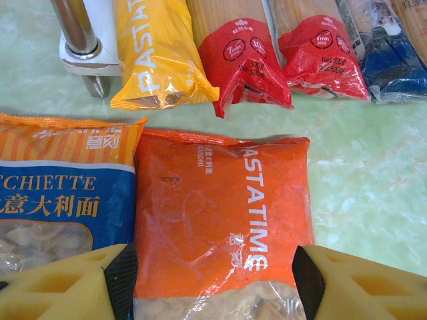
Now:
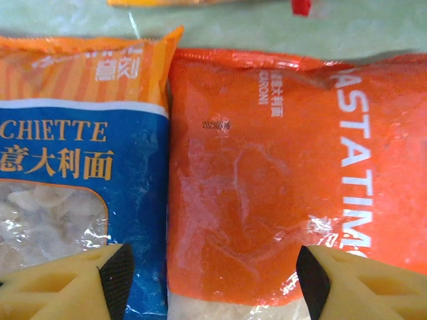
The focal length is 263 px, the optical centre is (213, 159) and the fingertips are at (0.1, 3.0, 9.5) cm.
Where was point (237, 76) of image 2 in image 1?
[183, 148]
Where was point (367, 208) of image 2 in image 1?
[264, 227]
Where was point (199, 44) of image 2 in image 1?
[156, 126]
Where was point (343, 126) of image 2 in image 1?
[248, 179]
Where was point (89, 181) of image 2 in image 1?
[80, 218]
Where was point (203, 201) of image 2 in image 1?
[162, 229]
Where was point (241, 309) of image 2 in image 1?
[189, 299]
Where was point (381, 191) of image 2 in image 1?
[271, 217]
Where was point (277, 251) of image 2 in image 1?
[211, 258]
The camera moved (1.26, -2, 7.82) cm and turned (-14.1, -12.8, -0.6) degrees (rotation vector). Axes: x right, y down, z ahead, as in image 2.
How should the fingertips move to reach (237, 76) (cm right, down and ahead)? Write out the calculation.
Match in image 1: (183, 148)
Lens distortion: small
Without the rotation = (183, 148) rotated by (14.1, 12.8, 0.6) degrees = (243, 81)
Shift in x = 243 - 237 = 6 px, too small to triangulate
Depth: about 15.7 cm
Right of the camera = (x - centre x) * depth / focal length = (237 - 213) * 15.7 / 263 = 1.4 cm
Down from the camera = (y - centre y) * depth / focal length = (76 - 159) * 15.7 / 263 = -5.0 cm
From the fingertips = (right, down, depth) - fingertips = (1.4, -5.0, 15.7) - (0.1, 3.0, 9.5) = (1.3, -8.0, 6.2) cm
Between the fingers? no
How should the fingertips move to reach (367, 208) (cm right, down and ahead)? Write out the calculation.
Match in image 1: (264, 227)
Lens distortion: small
Without the rotation = (264, 227) rotated by (14.1, 12.8, 0.6) degrees = (326, 164)
Shift in y = 164 - 208 = -44 px
Pixels from centre = 164 - 159 = 5 px
Depth = (focal length * move down - pixels from centre * move ahead) / shift = (263 * (-2) - 5 * 7.82) / (-44) = (-526 - 39.1) / (-44) = -565.1 / (-44) = 12.8 cm
Right of the camera = (x - centre x) * depth / focal length = (367 - 213) * 12.8 / 263 = 7.5 cm
Down from the camera = (y - centre y) * depth / focal length = (208 - 159) * 12.8 / 263 = 2.4 cm
From the fingertips = (right, down, depth) - fingertips = (7.5, 2.4, 12.8) - (0.1, 3.0, 9.5) = (7.4, -0.6, 3.3) cm
Between the fingers? no
